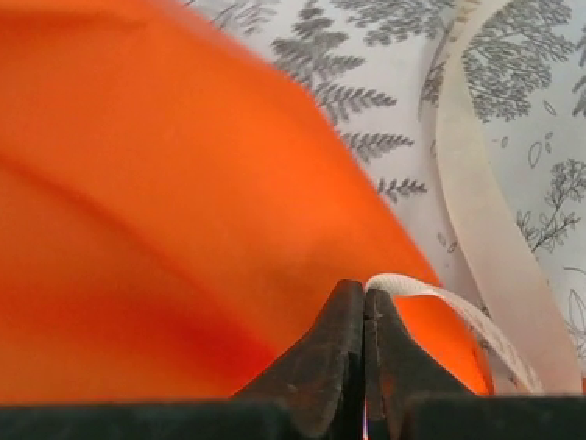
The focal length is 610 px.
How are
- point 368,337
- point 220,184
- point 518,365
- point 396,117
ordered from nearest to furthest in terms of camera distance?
point 368,337 < point 220,184 < point 518,365 < point 396,117

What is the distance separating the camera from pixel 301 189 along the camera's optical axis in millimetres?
168

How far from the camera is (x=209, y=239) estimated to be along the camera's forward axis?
16.8cm

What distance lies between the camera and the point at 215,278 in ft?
0.55

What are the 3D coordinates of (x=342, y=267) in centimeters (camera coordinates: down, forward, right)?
(1.3, 16.8, 1.4)

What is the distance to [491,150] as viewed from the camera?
247mm

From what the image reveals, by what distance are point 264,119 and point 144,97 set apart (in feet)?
0.10

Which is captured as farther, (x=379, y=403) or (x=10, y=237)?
(x=10, y=237)

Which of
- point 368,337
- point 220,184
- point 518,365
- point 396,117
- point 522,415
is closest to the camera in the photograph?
point 522,415

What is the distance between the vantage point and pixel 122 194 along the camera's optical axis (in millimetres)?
170

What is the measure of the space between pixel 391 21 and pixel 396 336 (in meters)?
0.18

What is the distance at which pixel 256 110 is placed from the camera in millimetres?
169

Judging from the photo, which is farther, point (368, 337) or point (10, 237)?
point (10, 237)

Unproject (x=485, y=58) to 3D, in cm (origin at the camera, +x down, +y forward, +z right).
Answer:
(-6.8, 25.0, 8.1)

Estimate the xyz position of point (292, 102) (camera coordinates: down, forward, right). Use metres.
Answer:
(-0.033, 0.175, 0.000)

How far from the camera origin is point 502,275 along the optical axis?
23.9 cm

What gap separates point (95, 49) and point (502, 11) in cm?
17.1

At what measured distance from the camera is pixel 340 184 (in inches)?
6.80

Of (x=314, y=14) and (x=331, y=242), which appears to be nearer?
(x=331, y=242)

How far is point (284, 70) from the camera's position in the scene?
0.807 ft

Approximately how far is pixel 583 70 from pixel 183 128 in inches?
7.11

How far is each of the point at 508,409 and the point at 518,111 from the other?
0.24 meters

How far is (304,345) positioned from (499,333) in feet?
0.47
